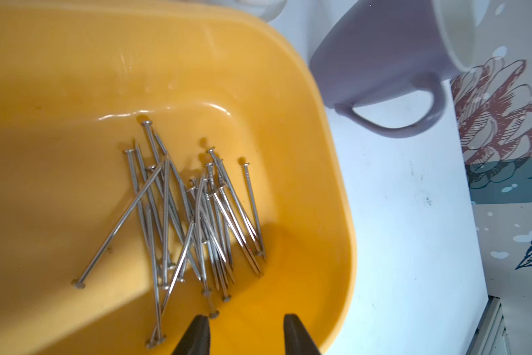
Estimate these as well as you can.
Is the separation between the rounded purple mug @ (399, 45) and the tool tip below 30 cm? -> yes
